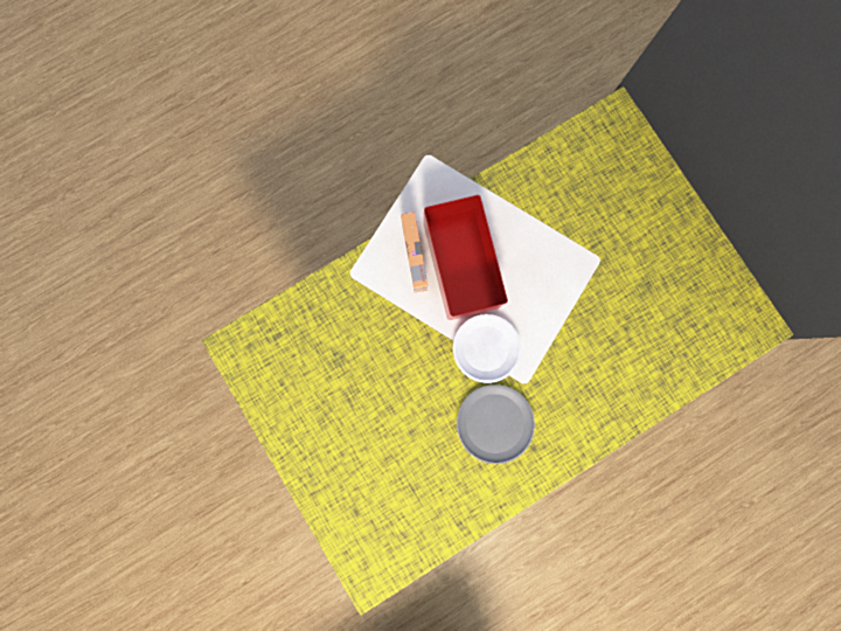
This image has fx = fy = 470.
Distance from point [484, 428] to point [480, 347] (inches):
6.5
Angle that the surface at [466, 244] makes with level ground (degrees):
0
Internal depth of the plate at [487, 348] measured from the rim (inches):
0.6
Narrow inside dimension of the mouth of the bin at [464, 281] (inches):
4.4
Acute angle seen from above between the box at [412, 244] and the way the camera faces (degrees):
13
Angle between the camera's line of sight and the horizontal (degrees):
85
